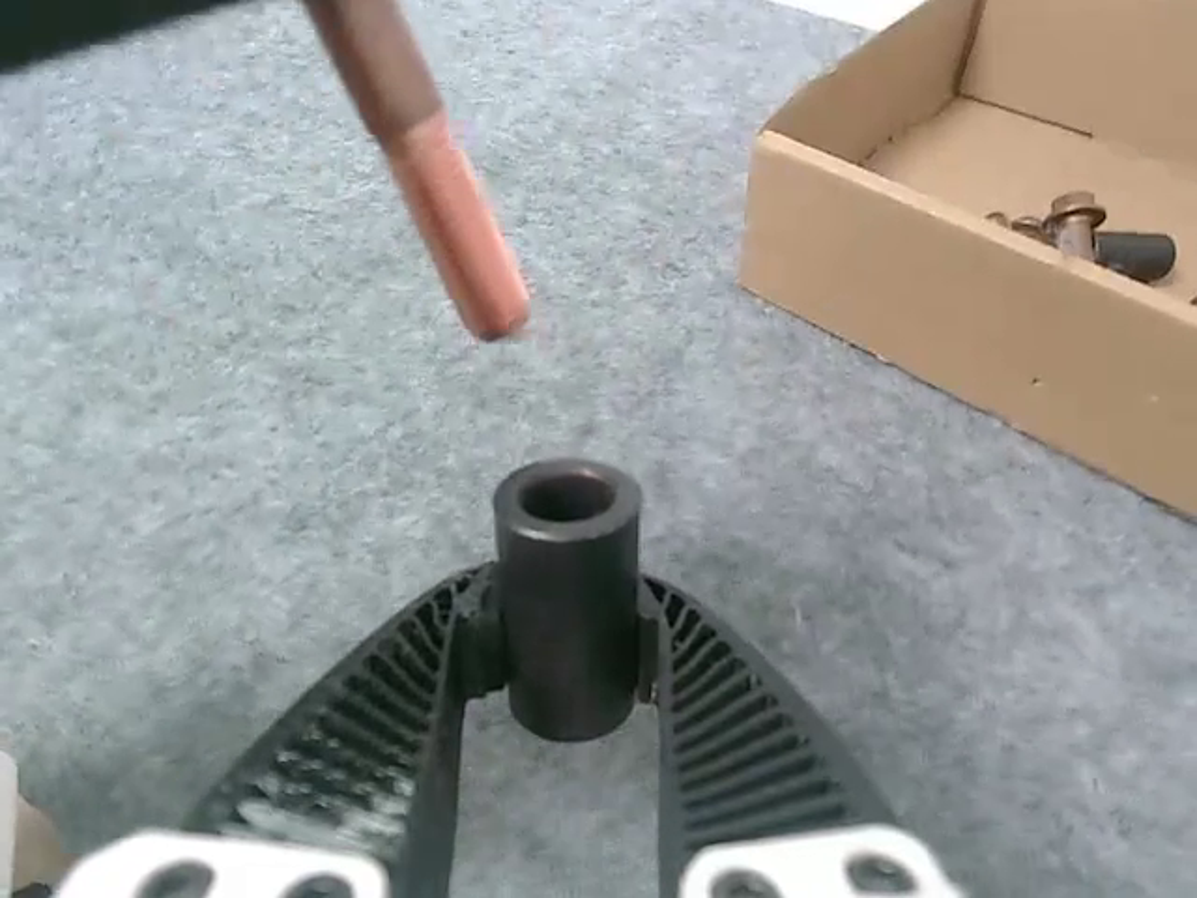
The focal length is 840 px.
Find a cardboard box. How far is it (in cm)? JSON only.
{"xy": [982, 107], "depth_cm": 40.8}
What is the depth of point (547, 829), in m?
0.22
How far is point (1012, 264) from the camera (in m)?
0.25
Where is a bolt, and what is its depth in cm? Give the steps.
Position in the image: (1078, 216)
Opposite edges: (1047, 216), (1094, 227)
Apparent size = √((1094 - 1047)² + (227 - 216)²) = 48 px
Actual size ≈ 1.7 cm
Depth = focal length · actual size / apparent size = 840 · 1.7 / 48 = 29.8 cm
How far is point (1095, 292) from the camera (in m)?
0.24
